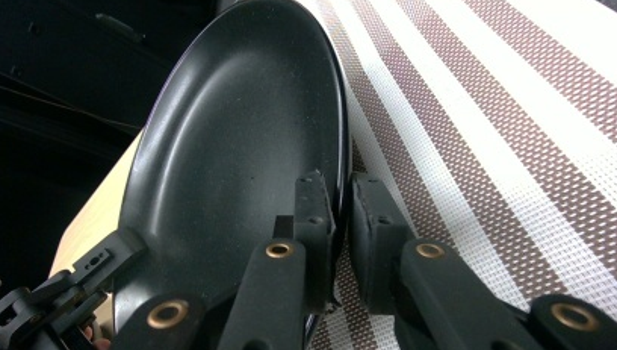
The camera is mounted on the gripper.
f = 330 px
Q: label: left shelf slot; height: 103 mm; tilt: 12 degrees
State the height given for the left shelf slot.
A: The height given for the left shelf slot is 103 mm.
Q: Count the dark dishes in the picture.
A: There is one dark dish.
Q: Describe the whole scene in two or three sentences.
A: A black robotic gripper with brass-coloured fittings holds the rim of a dark, shiny oval-looking dish. To the right is a woven surface with brown and white stripes. The upper left is very dark, with a strip of light wood-coloured surface below it.
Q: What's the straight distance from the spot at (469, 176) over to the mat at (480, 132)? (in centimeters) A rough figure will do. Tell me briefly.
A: Estimated: 2 cm.
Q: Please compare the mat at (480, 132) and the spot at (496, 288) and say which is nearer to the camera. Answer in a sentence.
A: The nearer one is the spot at (496, 288).
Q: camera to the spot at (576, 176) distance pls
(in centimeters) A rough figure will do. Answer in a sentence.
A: I'd estimate 10 cm.
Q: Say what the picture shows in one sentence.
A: The picture shows a black gripper grasping the edge of a dark dish beside a striped woven mat.
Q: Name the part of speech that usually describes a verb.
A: An adverb usually describes a verb.
